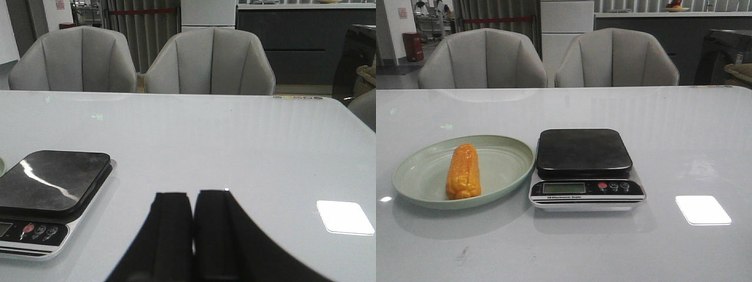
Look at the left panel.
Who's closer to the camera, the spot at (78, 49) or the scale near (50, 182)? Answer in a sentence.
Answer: In the depth comparison of the spot at (78, 49) and the scale near (50, 182), the closer one is the scale near (50, 182).
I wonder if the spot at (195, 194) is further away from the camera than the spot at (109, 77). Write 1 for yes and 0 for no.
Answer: 0
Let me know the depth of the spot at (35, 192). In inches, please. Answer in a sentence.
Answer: The distance between the lens and the spot at (35, 192) is 14.9 in.
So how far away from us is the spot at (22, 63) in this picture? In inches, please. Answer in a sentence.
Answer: The camera is separated from the spot at (22, 63) by 43.5 in.
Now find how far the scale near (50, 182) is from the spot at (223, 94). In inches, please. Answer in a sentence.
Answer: Between the spot at (223, 94) and the scale near (50, 182), the distance is 33.3 in.
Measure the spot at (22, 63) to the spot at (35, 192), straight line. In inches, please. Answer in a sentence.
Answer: distance from the spot at (22, 63) to the spot at (35, 192) is roughly 35.8 in
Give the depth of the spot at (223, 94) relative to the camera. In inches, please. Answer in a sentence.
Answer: The distance between the lens and the spot at (223, 94) is 45.0 in.
